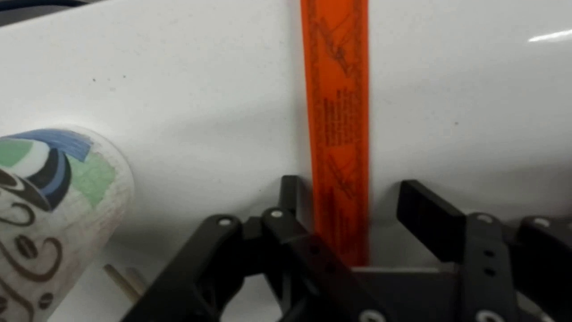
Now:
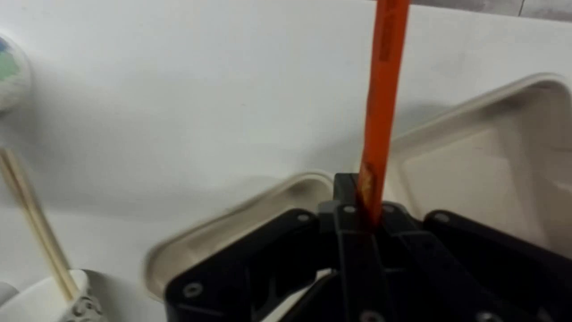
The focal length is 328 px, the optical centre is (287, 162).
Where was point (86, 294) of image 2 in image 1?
out of view
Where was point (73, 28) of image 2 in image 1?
[168, 82]
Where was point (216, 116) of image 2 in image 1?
[415, 151]
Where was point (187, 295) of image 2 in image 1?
on the gripper
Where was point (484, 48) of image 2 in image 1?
out of view
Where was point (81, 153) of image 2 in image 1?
hidden
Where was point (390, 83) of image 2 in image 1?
moved
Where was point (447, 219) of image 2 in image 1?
on the gripper
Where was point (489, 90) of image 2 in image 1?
out of view
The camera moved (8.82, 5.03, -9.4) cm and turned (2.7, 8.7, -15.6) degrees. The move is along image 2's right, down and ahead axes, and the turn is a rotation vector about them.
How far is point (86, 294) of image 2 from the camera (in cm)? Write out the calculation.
Match in image 1: out of view, so can't triangulate
Estimated depth ≈ 27.4 cm
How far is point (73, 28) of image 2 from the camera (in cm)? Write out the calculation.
Match in image 1: (168, 82)
Lens distortion: small
Without the rotation = (168, 82) rotated by (-2.7, -8.7, 15.6) degrees = (137, 56)
Disparity in x = 137 − 73 = 64 px
Pixels from centre = 137 − 287 = -150 px
Depth = (focal length × move right − pixels from centre × move ahead) / disparity = (328 × 8.82 − (-150) × (-9.4)) / 64 = (2892.96 − 1410) / 64 = 1482.96 / 64 = 23.2 cm
